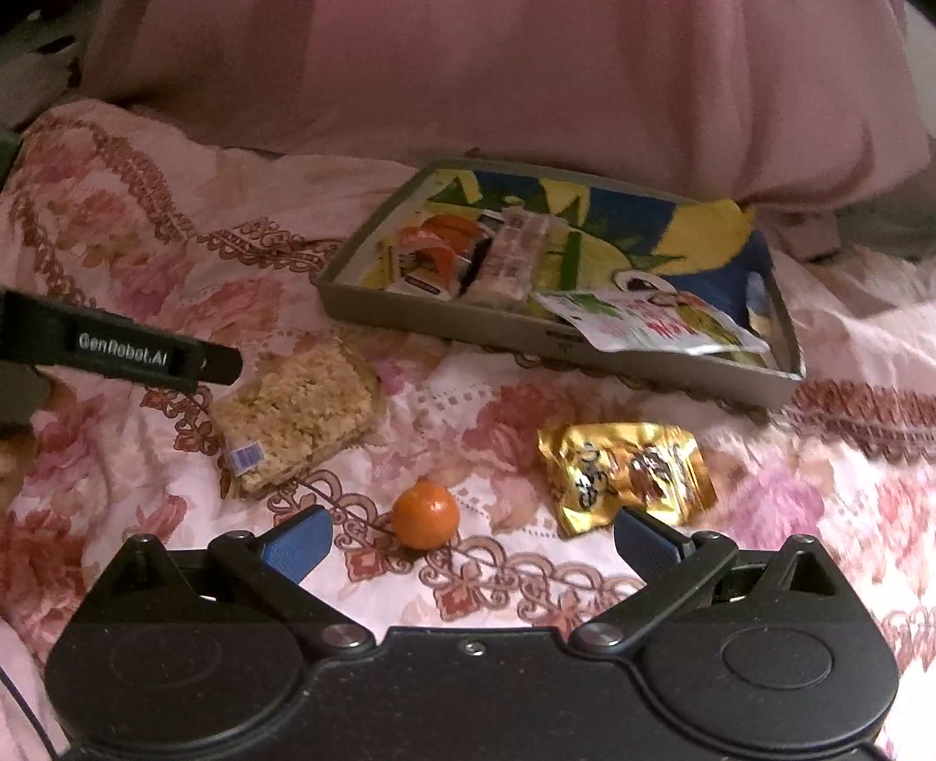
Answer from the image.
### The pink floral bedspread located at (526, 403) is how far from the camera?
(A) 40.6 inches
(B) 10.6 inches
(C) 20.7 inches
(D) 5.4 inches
(B)

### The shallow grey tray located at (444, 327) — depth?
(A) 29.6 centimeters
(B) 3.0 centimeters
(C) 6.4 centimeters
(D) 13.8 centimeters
(A)

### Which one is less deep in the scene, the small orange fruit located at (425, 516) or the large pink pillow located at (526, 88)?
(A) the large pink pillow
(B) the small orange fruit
(B)

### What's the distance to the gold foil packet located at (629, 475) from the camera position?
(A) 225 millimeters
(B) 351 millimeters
(A)

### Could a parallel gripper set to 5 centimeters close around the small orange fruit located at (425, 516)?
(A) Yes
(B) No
(A)

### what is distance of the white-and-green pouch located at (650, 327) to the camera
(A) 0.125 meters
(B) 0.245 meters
(B)

